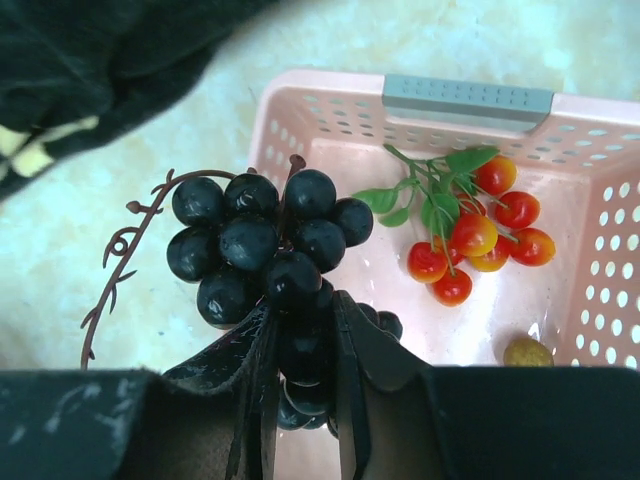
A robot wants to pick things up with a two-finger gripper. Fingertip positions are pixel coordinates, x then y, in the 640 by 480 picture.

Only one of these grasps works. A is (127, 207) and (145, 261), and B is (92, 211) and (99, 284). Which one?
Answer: A

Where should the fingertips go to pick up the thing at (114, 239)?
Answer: [[128, 198], [141, 273]]

